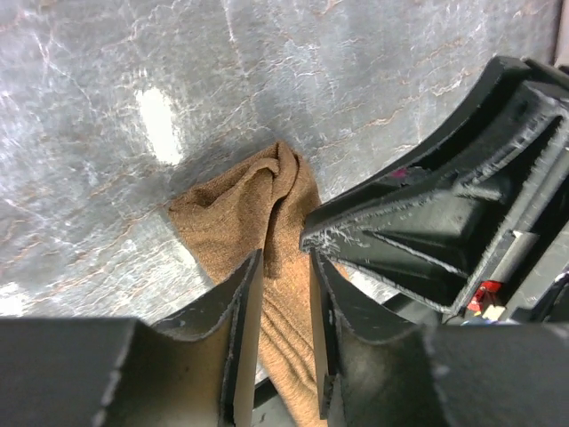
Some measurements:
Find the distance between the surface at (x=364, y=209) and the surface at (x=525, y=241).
6.4 centimetres

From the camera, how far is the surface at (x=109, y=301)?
17.2 centimetres

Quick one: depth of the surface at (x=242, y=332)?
8.8 centimetres

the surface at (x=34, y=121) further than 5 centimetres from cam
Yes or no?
yes

